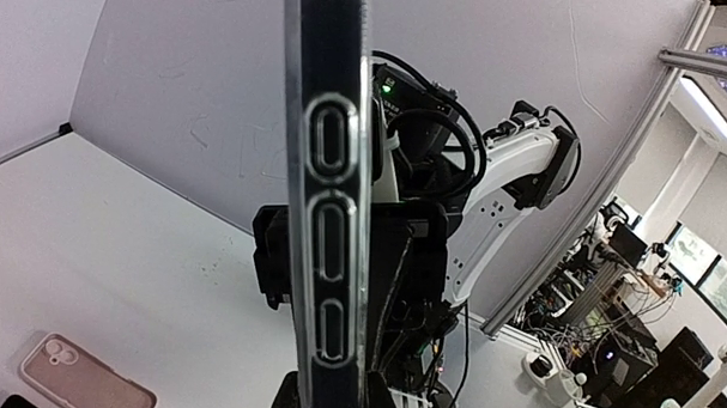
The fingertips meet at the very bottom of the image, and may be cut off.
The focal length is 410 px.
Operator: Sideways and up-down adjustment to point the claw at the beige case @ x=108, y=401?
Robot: 25 centimeters to the left / 27 centimeters down
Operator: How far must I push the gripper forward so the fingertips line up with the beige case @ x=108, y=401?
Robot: ~15 centimeters
